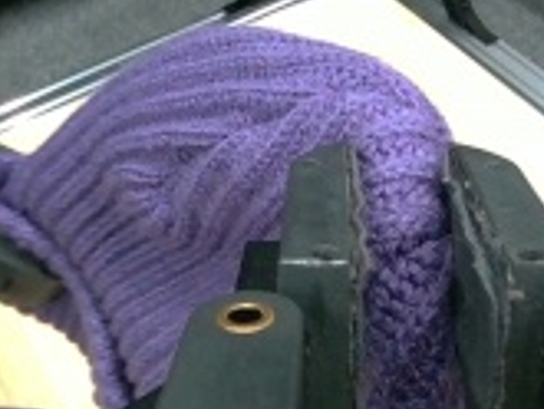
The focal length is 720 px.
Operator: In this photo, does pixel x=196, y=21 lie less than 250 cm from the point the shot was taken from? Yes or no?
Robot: Yes.
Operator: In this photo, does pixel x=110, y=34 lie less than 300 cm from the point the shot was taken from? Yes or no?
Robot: Yes.
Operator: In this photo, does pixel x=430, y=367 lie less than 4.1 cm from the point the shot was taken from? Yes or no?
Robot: No.
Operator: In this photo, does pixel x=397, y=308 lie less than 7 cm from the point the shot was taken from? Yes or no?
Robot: No.
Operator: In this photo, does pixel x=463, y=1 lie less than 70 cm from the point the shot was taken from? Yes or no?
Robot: No.
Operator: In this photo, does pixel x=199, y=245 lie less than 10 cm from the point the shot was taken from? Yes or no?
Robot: No.
